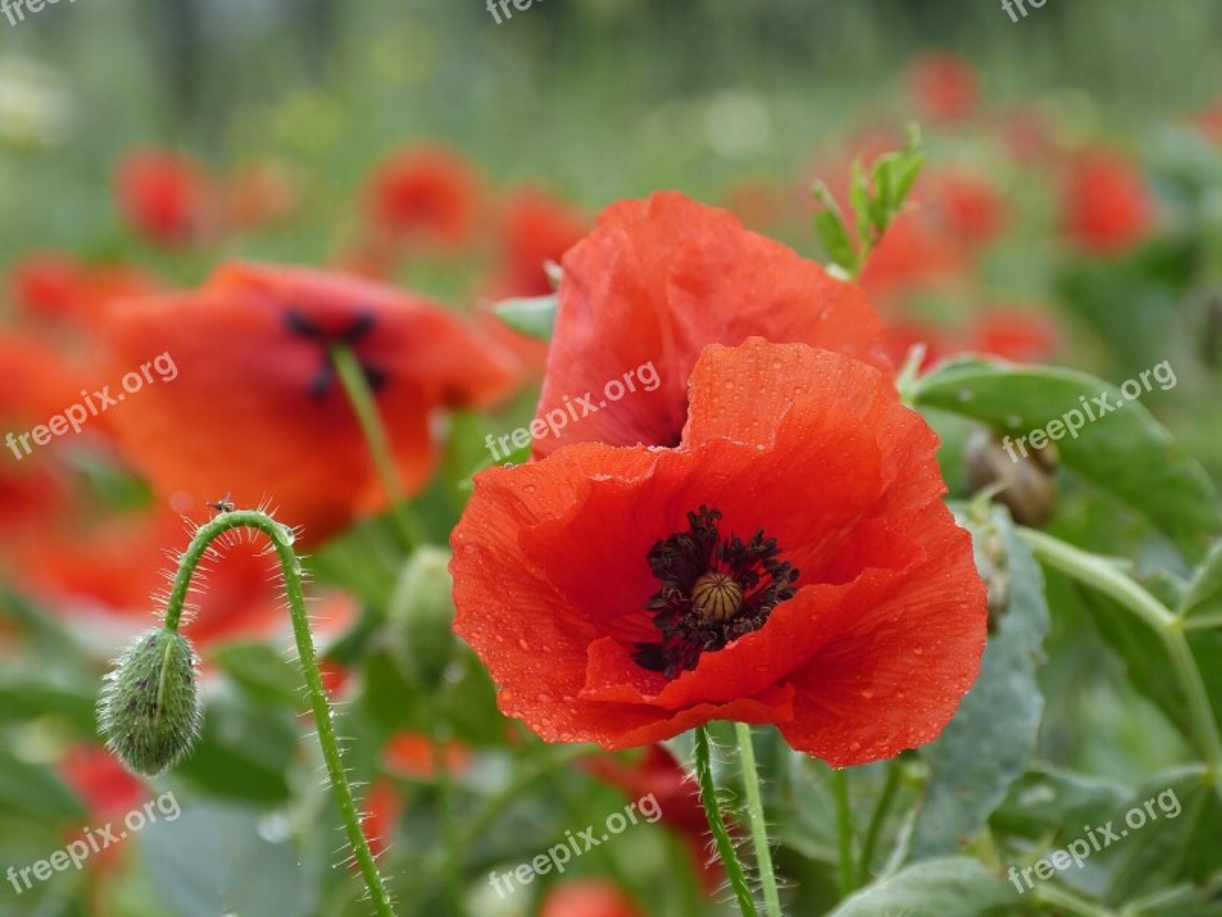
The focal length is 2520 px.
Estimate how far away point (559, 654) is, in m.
0.32
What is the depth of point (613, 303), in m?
0.35
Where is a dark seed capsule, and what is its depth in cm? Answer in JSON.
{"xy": [151, 702], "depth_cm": 31.8}
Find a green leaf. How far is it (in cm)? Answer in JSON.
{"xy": [992, 700], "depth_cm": 36.7}
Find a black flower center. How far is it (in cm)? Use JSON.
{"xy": [711, 592], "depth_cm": 33.4}
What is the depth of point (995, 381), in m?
0.39
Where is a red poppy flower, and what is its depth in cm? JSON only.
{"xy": [730, 572], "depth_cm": 33.7}
